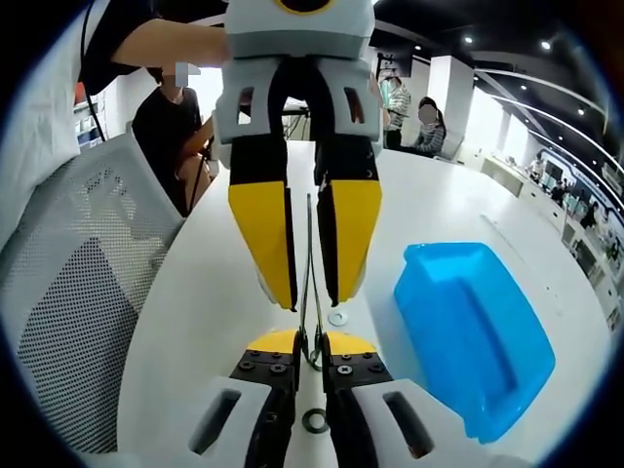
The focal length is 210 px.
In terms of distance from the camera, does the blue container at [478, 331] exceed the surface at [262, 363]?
yes
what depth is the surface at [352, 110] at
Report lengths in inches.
Somewhere near 3 in.
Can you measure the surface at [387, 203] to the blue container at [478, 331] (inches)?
Best guess: 10 in.
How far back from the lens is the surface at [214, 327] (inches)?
Somewhere near 6 in.
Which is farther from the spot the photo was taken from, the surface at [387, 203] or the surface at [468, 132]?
That's the surface at [468, 132].
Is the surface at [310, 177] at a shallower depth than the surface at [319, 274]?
no
